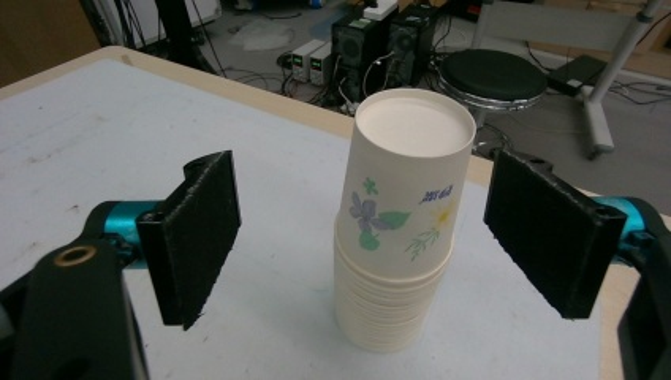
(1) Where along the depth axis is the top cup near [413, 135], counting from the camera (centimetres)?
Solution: 14.8 centimetres, roughly.
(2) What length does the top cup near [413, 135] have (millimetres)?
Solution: 100 millimetres or so.
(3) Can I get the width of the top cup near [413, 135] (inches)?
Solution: About 2.1 inches, judging by the image.
